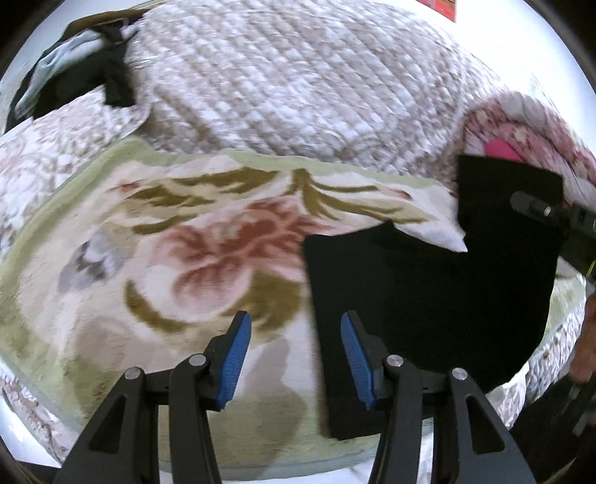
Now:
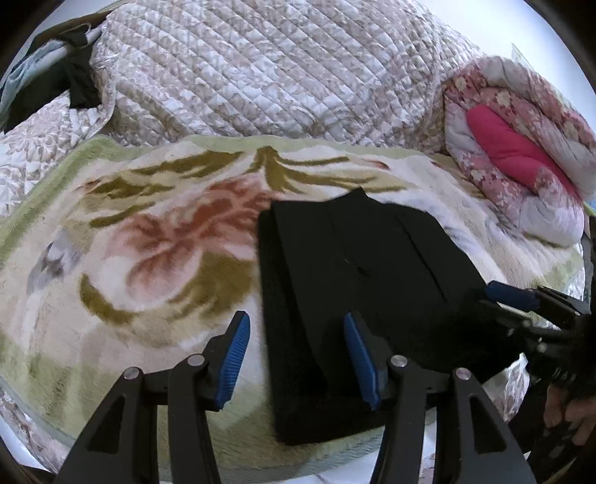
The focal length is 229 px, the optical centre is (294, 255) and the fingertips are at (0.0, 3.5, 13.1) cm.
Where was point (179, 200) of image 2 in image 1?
[221, 215]
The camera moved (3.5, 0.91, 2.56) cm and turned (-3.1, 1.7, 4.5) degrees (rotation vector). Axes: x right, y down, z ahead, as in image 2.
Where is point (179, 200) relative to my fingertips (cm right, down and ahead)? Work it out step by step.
In image 1: (221, 215)
Lens distortion: too large to triangulate
Depth by eye ~ 25.9 cm
Right of the camera ~ -14.6 cm
Down from the camera ~ -7.1 cm
From the fingertips = (right, down, depth) - fingertips = (-14.6, -7.1, 25.9) - (0.0, 3.5, 13.1) = (-14.6, -10.6, 12.8) cm
Between the fingers? no
